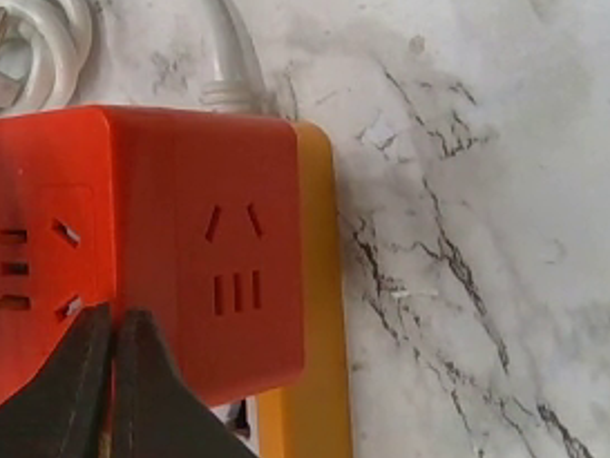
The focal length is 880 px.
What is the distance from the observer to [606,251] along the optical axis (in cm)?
19.7

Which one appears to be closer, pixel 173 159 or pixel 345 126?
pixel 173 159

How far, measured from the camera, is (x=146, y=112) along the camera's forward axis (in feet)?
0.518

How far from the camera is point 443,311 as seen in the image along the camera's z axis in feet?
0.711

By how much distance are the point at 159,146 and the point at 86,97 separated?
0.413 feet

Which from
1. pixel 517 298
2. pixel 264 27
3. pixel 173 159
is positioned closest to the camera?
pixel 173 159

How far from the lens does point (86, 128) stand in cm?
15.1

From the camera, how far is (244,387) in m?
0.177

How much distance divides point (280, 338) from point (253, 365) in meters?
0.010

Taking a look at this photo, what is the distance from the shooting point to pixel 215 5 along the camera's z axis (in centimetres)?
24.2

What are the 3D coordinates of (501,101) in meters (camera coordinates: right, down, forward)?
(0.043, -0.029, 0.206)

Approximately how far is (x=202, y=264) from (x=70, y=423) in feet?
0.250

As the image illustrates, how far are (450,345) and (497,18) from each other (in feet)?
0.250

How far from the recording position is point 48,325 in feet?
0.514

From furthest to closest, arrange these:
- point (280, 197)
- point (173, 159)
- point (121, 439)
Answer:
point (280, 197), point (173, 159), point (121, 439)

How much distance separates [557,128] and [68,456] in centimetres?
14.7

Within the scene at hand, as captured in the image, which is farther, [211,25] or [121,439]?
[211,25]

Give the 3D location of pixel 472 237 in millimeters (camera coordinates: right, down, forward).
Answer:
(38, 2, 212)

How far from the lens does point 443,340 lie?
0.217 m

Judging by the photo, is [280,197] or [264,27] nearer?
[280,197]

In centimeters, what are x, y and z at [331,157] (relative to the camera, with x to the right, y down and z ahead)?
(0.6, -1.8, 22.8)

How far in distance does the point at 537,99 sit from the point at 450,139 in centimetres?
2.1

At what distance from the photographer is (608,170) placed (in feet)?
0.641
